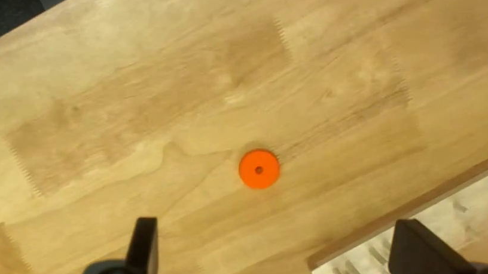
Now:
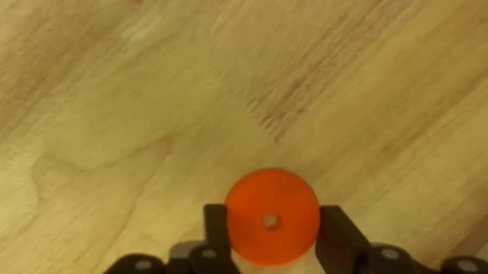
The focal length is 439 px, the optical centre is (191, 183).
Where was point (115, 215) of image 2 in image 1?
[195, 179]
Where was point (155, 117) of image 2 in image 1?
[227, 140]
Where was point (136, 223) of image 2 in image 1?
[203, 185]
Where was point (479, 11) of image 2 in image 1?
[388, 136]
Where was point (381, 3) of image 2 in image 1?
[345, 119]
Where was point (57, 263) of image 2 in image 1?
[161, 192]
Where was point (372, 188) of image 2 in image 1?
[314, 200]
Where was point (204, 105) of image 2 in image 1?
[251, 141]
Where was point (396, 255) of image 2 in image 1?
on the gripper
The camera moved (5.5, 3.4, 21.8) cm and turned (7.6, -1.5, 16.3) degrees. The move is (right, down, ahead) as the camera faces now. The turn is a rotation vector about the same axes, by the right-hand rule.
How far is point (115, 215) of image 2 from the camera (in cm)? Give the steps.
Match in image 1: (195, 179)
Lens distortion: small
Corrected for the turn = (195, 179) rotated by (-7.6, 1.5, -16.3) degrees = (213, 234)
Disparity in x = 213 − 115 = 98 px
Pixels from centre = 213 − 191 = 22 px
Depth = (focal length × move right − pixels from centre × move ahead) / disparity = (439 × 5.5 − 22 × 21.8) / 98 = (2414.5 − 479.6) / 98 = 1934.9 / 98 = 19.7 cm
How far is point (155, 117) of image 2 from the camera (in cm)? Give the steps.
Match in image 1: (227, 140)
Lens distortion: small
Corrected for the turn = (227, 140) rotated by (-7.6, 1.5, -16.3) degrees = (233, 188)
Disparity in x = 233 − 155 = 78 px
Pixels from centre = 233 − 191 = 42 px
Depth = (focal length × move right − pixels from centre × move ahead) / disparity = (439 × 5.5 − 42 × 21.8) / 78 = (2414.5 − 915.6) / 78 = 1498.9 / 78 = 19.2 cm
